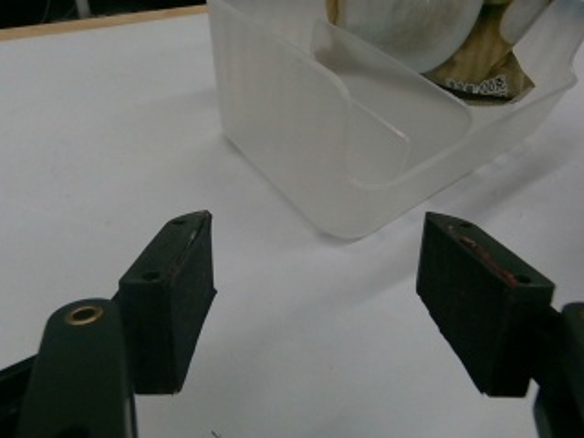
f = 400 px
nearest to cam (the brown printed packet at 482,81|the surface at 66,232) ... the surface at 66,232
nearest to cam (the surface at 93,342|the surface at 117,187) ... the surface at 93,342
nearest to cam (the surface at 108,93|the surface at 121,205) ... the surface at 121,205
